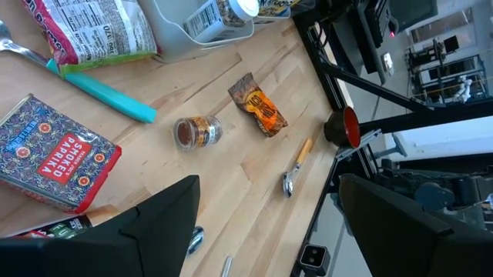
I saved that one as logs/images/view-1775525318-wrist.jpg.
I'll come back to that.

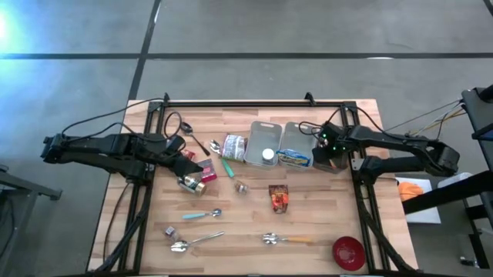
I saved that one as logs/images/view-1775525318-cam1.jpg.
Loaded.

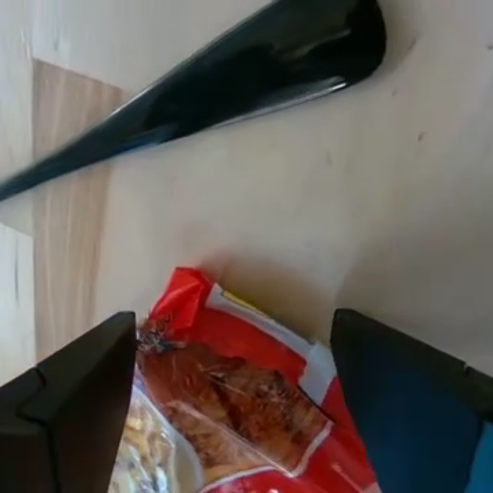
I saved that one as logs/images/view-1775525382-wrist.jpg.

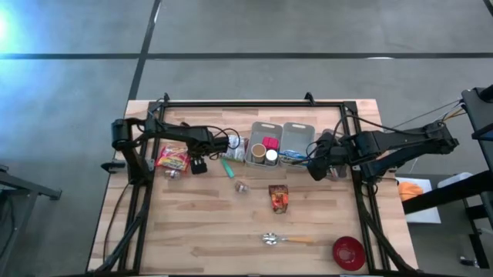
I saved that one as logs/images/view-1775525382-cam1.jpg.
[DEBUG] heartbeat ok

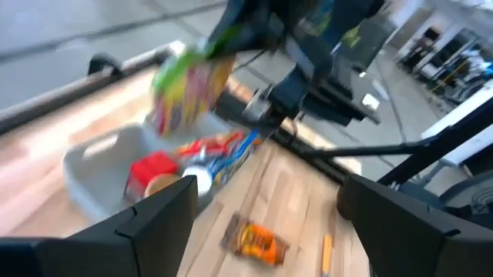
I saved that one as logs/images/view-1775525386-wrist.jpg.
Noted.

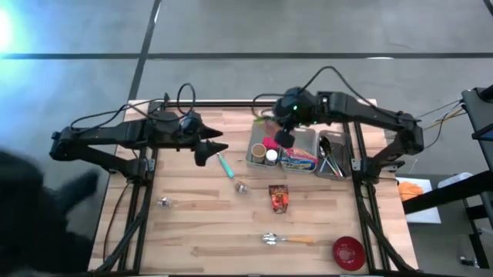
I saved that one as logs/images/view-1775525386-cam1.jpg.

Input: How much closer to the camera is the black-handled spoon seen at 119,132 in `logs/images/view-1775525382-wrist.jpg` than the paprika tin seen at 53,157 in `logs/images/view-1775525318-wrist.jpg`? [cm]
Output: 9.3 centimetres
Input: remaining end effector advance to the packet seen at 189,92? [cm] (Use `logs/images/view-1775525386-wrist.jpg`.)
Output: about 15.9 centimetres
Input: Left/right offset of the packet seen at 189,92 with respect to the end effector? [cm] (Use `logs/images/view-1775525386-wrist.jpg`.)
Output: left 7.1 centimetres
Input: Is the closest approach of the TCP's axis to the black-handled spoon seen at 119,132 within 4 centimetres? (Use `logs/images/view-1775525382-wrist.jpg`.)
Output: no
